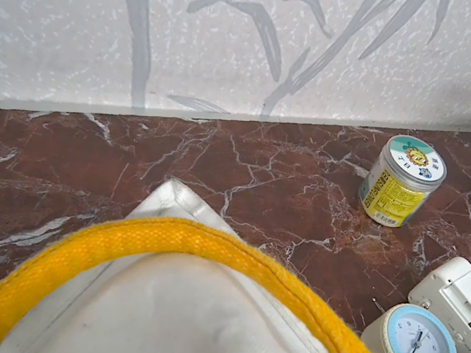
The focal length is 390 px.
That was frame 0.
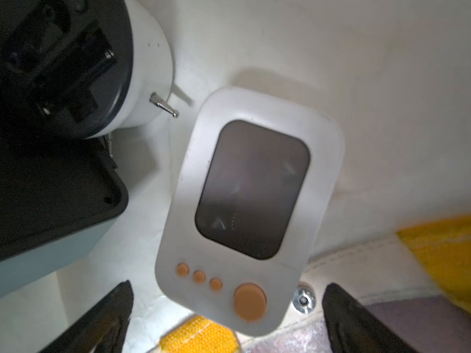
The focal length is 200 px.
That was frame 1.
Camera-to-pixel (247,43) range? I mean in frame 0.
58.9 centimetres
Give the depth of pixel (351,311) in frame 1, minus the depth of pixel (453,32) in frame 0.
-58.5 centimetres
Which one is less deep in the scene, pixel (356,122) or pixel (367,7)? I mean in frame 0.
pixel (367,7)
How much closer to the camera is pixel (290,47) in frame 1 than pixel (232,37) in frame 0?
46.8 centimetres
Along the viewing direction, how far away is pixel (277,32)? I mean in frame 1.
11.0 centimetres
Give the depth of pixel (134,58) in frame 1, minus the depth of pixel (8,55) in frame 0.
-43.6 centimetres
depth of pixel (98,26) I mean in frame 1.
8.6 centimetres
